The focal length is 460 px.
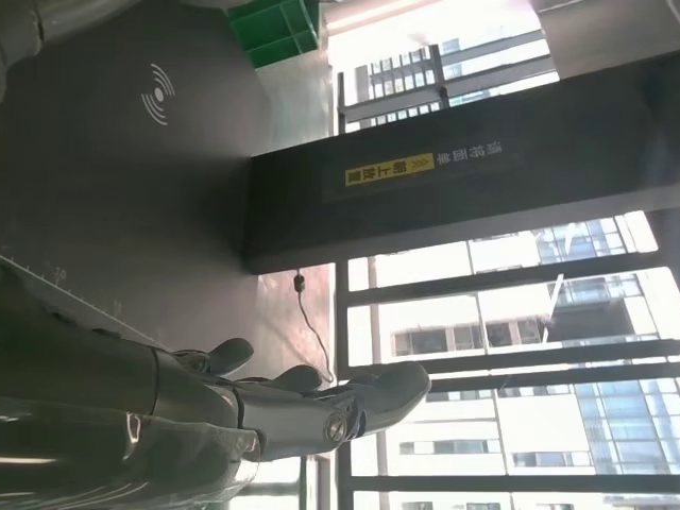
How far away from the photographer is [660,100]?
0.424 meters

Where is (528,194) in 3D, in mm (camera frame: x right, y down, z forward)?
(165, -53, 418)

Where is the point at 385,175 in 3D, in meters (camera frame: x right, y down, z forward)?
(0.045, -0.080, 0.471)

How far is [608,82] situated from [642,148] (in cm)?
7.9

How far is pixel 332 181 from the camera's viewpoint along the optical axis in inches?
19.30

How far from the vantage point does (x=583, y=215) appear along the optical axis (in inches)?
16.32

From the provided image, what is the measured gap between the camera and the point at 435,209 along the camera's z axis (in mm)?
437

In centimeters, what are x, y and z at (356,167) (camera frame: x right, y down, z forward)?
(1.6, -9.2, 48.7)

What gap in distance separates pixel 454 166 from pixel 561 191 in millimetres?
96

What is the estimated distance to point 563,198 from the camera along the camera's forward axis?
40.9 centimetres

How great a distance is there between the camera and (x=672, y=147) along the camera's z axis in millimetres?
403

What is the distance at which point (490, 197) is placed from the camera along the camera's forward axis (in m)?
0.427

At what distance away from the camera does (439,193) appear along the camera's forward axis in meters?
0.444

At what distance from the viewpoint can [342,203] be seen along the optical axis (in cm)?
47.3
